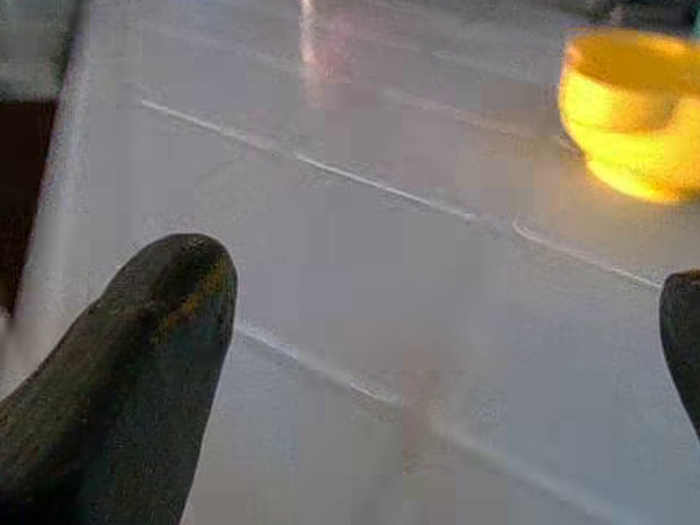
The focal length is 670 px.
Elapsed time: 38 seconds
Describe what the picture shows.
Two dark gripper fingers reach over a pale grey surface with light lines across it, and a yellow cup-like container sits at the upper right.

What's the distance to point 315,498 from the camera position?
Estimated at 147 millimetres.

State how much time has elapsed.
38 seconds have elapsed.

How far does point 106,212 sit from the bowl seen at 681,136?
I get 220 millimetres.

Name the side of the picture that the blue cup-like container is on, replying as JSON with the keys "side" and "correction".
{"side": "right", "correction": "The cup-like container is yellow, not blue."}

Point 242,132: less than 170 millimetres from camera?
No.

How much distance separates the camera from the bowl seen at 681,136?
That's 249 millimetres.

